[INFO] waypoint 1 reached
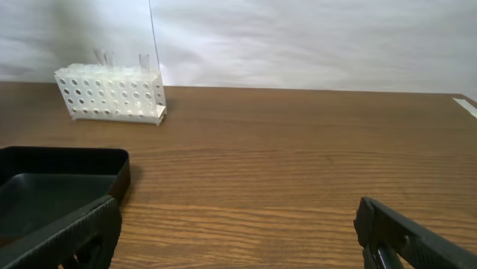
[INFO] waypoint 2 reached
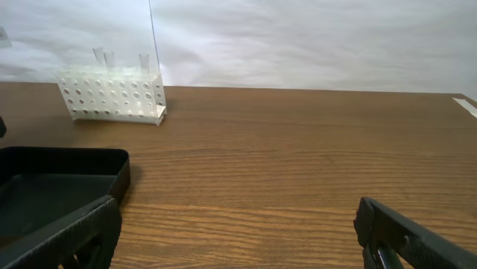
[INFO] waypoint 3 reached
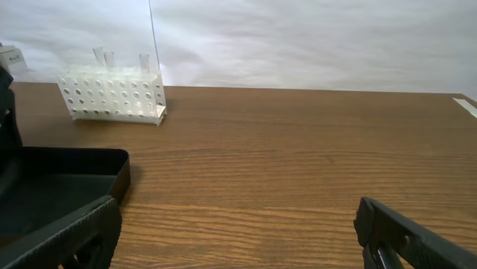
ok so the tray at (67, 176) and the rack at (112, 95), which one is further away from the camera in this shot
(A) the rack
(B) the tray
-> (A)
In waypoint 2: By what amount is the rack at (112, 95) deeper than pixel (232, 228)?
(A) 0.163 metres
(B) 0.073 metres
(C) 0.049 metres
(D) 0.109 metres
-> (A)
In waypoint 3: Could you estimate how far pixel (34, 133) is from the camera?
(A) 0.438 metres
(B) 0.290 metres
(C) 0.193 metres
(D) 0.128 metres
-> (A)
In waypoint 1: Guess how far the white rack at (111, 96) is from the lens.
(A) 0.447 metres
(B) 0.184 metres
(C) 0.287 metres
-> (A)
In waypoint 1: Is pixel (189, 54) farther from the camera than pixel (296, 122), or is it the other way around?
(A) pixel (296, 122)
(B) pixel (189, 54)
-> (B)
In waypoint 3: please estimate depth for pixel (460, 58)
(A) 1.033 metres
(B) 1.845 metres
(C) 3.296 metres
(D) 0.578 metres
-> (D)
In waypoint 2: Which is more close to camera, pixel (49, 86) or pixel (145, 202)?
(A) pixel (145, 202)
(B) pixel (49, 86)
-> (A)
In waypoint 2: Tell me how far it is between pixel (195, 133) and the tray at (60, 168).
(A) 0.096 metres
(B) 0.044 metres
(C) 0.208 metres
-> (C)
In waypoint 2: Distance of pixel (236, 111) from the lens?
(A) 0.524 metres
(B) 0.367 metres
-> (A)
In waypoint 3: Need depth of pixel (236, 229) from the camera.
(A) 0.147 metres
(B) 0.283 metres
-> (B)
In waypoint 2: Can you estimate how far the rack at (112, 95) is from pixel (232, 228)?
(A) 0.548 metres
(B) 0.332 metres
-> (B)
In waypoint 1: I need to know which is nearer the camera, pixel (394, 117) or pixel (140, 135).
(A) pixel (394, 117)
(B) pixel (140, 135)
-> (B)
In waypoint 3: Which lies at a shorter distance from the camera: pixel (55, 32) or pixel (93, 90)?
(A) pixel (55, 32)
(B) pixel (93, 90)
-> (B)
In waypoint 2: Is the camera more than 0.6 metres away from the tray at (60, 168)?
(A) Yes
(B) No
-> (B)
